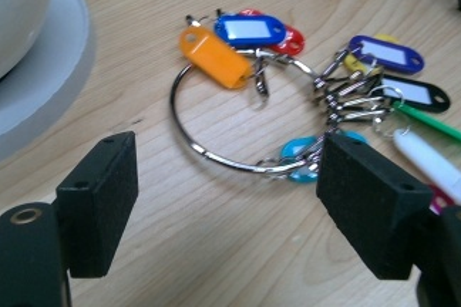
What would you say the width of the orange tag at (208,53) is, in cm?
2.1 centimeters.
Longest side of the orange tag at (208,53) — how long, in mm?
47 millimeters.
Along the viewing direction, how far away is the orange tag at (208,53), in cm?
17.8 centimeters.
